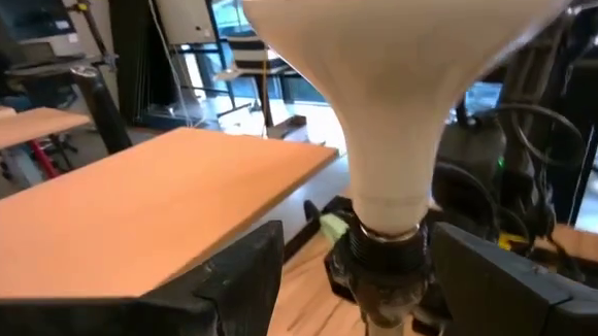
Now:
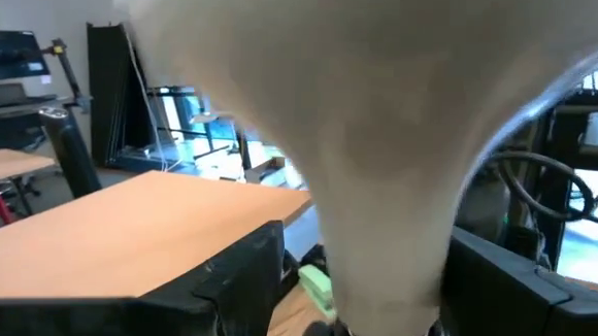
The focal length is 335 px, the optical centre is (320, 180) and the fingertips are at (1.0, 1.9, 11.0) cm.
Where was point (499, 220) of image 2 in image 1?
[493, 162]
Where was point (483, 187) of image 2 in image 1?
[480, 135]
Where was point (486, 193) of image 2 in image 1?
[483, 140]
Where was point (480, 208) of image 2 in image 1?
[476, 154]
